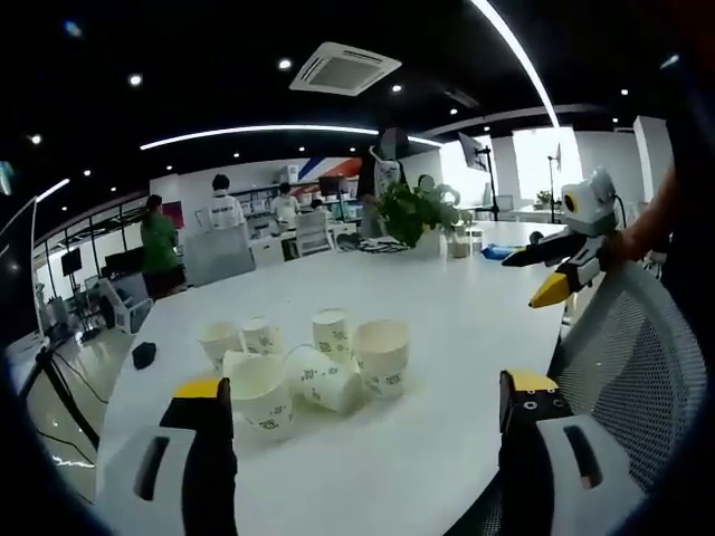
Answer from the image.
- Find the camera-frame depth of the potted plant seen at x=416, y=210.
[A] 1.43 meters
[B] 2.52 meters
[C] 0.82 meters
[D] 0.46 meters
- C
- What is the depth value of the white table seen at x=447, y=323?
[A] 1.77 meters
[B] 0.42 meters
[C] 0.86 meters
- B
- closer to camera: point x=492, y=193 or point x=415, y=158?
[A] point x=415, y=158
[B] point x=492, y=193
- B
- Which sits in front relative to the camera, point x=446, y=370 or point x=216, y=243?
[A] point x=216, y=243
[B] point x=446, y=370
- B
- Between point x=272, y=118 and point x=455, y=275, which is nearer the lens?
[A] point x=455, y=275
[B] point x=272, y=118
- A
